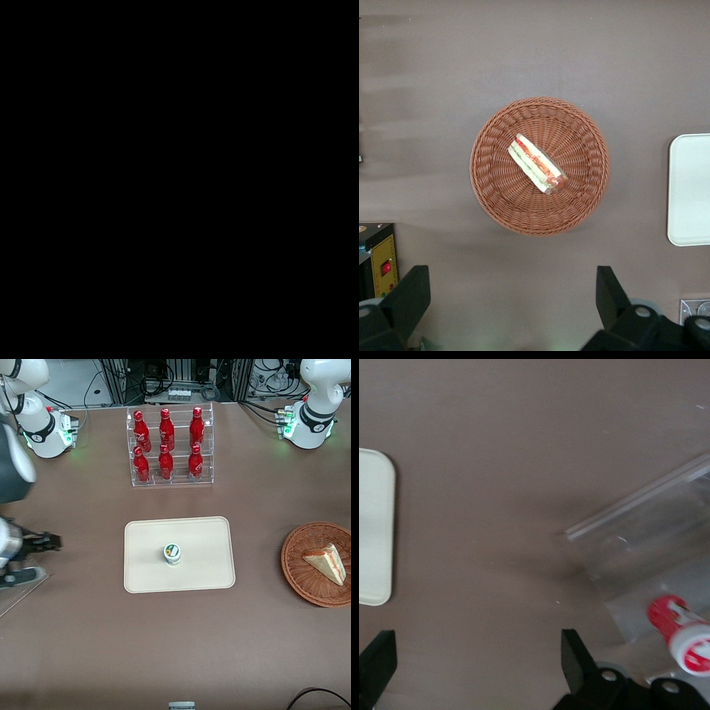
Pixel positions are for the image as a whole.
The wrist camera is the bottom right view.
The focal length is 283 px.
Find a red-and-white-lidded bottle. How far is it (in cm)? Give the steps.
Pixel: (688, 633)
Edges: (671, 654), (705, 620)
Span in pixels = sqrt((705 - 671)**2 + (654 - 620)**2) = 48 px
Actual span ~ 5.4 cm
Distance = focal length * actual span / span in pixels = 283 * 5.4 / 48 = 31.8 cm
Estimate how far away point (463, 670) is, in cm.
54.4
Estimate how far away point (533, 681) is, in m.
0.540
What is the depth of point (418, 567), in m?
0.480
